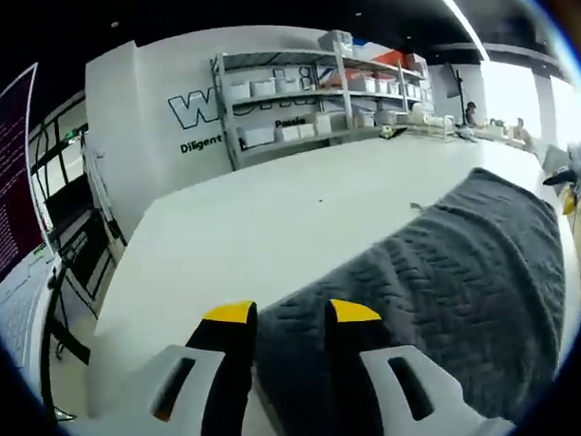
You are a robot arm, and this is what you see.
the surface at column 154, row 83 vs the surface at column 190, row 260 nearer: surface at column 190, row 260
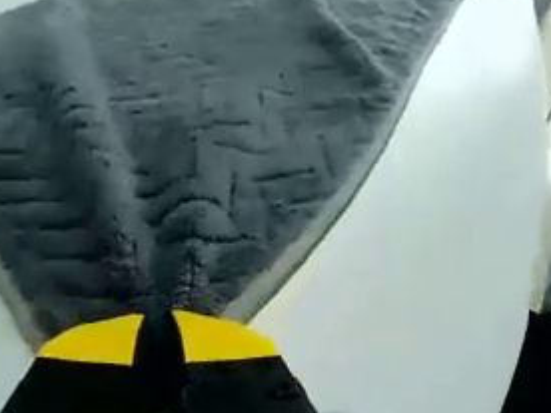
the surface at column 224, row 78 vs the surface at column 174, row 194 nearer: surface at column 174, row 194
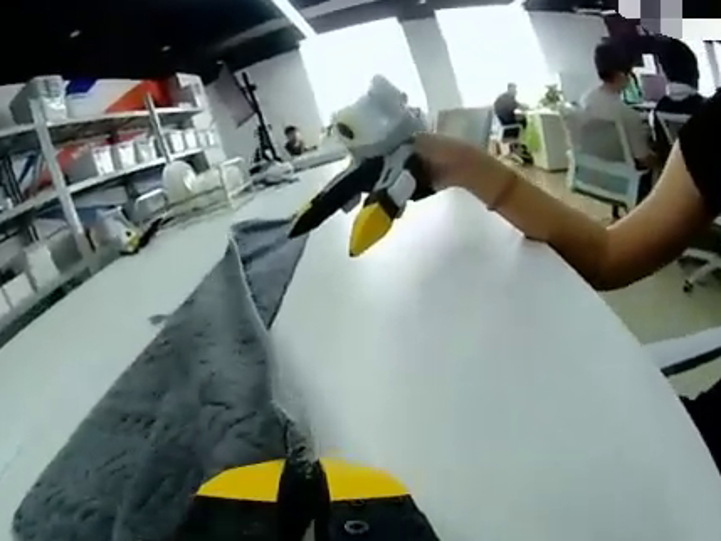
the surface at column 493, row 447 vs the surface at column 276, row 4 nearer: surface at column 493, row 447
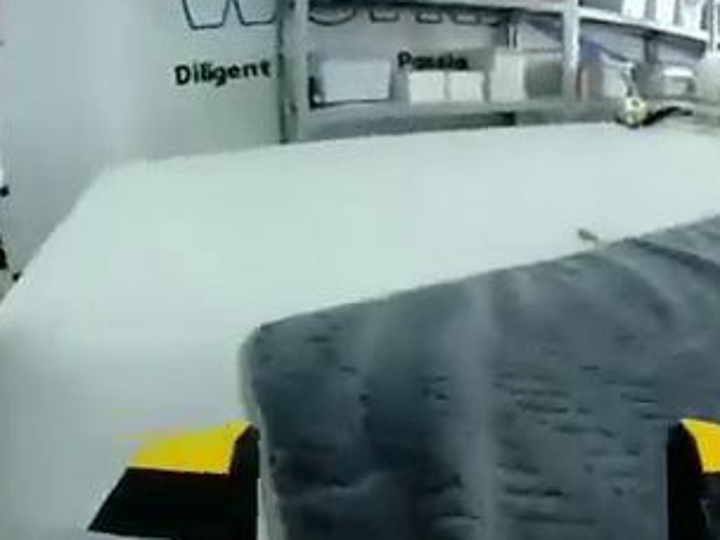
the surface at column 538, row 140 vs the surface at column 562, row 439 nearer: surface at column 562, row 439
